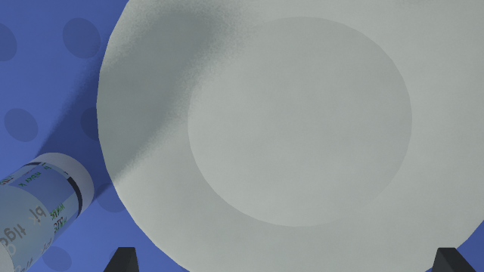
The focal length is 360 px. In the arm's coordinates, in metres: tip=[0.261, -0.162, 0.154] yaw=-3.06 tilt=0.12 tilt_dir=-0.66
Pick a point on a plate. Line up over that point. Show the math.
Plate: at (297, 131)
Where the gripper would land: (284, 144)
Offset right in the picture ≈ 0.008 m
Offset up in the picture ≈ 0.008 m
Picture right, in the arm's axes = (cos(yaw), sin(yaw)) = (cos(-3.06), sin(-3.06)) = (-0.997, -0.082)
Picture up, in the arm's axes = (-sin(yaw), cos(yaw)) = (0.082, -0.997)
Move = offset right × picture right + offset up × picture up = 0.008 × (-0.997, -0.082) + 0.008 × (0.082, -0.997) = (-0.007, -0.009) m
Target = tip + move = (0.261, -0.162) + (-0.007, -0.009) = (0.254, -0.171) m
Length of the move = √((-0.007)² + (-0.009)²) = 0.011 m
Already lined up (within 0.02 m)? 0.011 < 0.02, so yes
